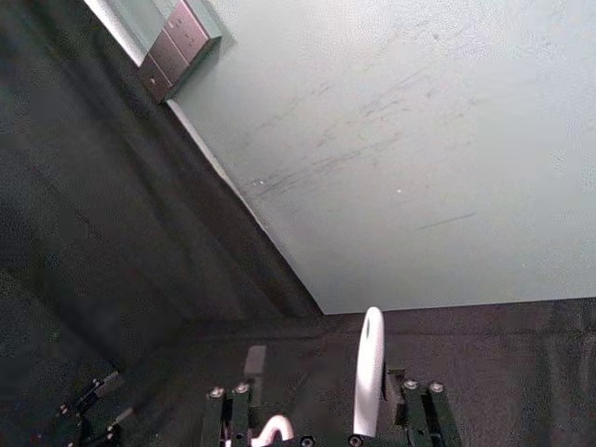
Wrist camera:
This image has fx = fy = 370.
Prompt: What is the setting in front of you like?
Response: A scuffed grey tabletop surrounded by black fabric

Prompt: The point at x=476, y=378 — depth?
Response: Around 30.7 cm.

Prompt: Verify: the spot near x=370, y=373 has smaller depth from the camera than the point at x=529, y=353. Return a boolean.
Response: True

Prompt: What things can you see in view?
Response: Grey tabletop, dark cloth, metal bracket, black gripper parts, white objects

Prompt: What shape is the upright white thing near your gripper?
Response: It looks long and narrow with a rounded top.

